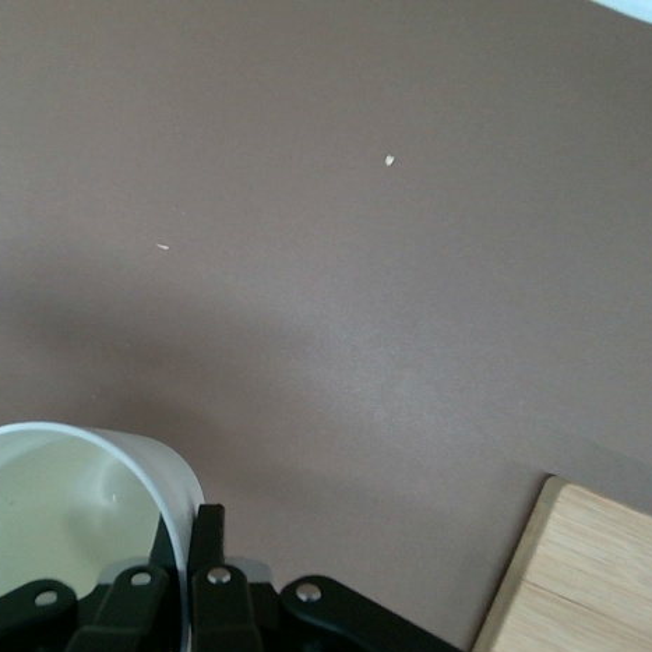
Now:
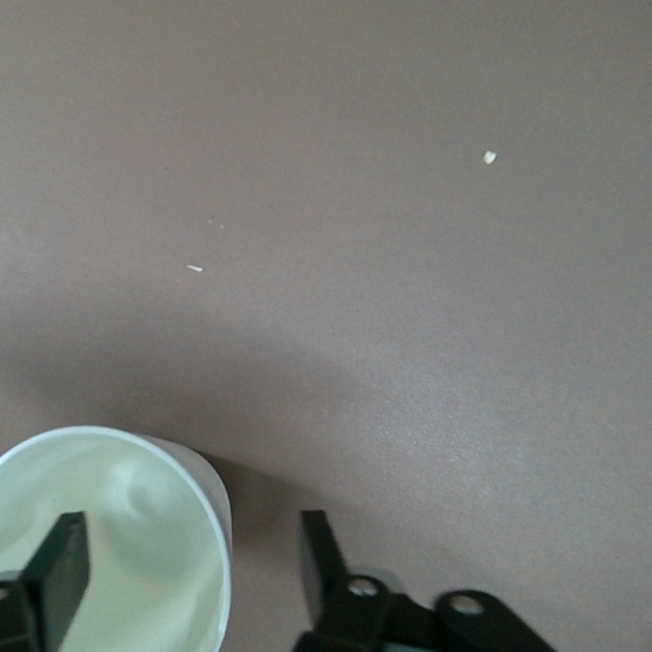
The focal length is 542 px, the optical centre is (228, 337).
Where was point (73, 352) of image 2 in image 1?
[67, 313]
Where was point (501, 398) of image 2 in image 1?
[392, 344]
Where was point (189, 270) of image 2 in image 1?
[158, 248]
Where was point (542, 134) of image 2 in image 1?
[429, 142]
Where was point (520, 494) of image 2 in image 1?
[403, 414]
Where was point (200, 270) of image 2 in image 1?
[167, 248]
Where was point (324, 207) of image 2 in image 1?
[263, 198]
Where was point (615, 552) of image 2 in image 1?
[466, 451]
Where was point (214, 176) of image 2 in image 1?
[176, 172]
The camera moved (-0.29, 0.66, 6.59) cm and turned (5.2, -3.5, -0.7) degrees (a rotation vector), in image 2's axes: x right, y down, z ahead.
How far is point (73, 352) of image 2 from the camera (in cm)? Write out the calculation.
In image 1: (67, 313)
Lens distortion: small
Without the rotation = (67, 313) rotated by (-5.2, 3.5, 0.7) degrees = (102, 360)
Parallax in x = 102 − 73 = 29 px
Pixels from centre = 102 − 228 = -126 px
Depth = (focal length × move right − pixels from centre × move ahead) / parallax = (542 × (-0.29) − (-126) × 6.59) / 29 = (-157.18 − (-830.34)) / 29 = 673.16 / 29 = 23.2 cm
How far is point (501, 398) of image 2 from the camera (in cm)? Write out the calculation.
In image 1: (392, 344)
Lens distortion: small
Without the rotation = (392, 344) rotated by (-5.2, 3.5, 0.7) degrees = (430, 396)
Parallax in x = 430 − 501 = -71 px
Pixels from centre = 430 − 228 = 202 px
Depth = (focal length × move right − pixels from centre × move ahead) / parallax = (542 × (-0.29) − 202 × 6.59) / (-71) = (-157.18 − 1331.18) / (-71) = -1488.36 / (-71) = 21.0 cm
